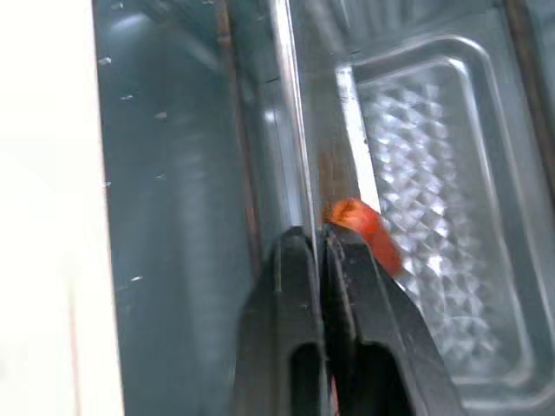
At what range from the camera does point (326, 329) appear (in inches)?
2.79

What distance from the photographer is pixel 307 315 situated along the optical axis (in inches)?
2.44

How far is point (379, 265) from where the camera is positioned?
7.2 cm

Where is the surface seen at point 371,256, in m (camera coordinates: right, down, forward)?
(0.021, 0.010, 0.073)

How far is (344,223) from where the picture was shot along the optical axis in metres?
0.10

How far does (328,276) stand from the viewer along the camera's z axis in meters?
0.07

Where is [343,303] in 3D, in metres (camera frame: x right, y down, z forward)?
(0.013, 0.018, 0.064)

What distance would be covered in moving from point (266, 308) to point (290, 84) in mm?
59

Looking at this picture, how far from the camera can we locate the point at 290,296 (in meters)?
0.06

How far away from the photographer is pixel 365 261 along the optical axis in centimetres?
7.1

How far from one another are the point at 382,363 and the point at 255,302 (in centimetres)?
2.5

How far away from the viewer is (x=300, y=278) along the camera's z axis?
0.07 m

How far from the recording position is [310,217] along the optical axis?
0.08 metres

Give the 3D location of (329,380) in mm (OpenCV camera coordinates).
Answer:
(11, 35, 68)
